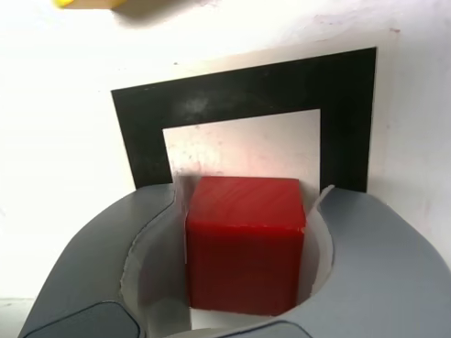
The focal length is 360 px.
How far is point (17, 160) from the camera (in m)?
0.17
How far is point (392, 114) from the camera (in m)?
0.13
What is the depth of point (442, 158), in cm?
13.3
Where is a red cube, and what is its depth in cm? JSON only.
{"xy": [246, 222], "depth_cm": 12.0}
